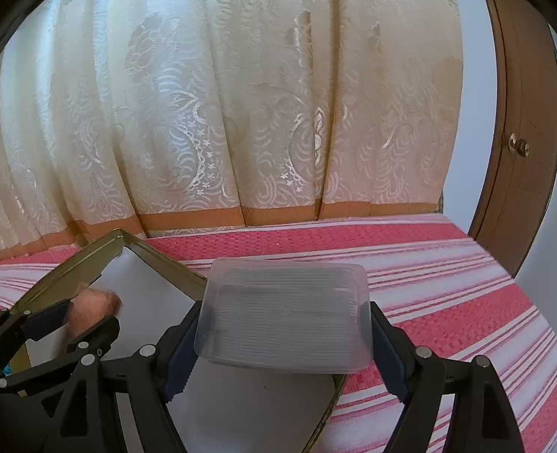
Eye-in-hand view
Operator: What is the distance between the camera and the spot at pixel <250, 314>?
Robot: 9.6 cm.
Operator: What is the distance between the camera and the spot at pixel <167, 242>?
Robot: 29.8 cm.
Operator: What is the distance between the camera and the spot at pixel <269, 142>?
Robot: 27.2 cm.
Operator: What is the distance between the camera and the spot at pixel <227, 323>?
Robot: 9.4 cm.
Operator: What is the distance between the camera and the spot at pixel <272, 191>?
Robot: 30.7 cm.
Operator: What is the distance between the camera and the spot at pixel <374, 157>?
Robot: 29.3 cm.
